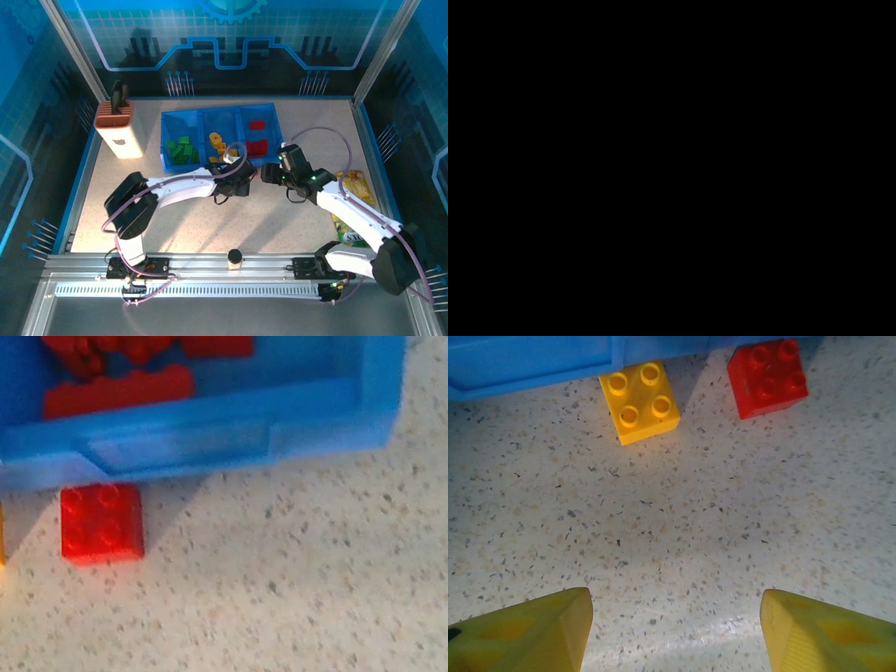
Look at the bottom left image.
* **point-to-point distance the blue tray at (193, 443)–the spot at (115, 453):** 30 millimetres.
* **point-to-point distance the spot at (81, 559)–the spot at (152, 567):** 31 millimetres.
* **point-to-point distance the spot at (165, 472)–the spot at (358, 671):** 109 millimetres.
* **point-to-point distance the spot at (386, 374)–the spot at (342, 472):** 66 millimetres.
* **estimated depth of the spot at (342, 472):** 240 millimetres.
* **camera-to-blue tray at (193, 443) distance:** 205 millimetres.
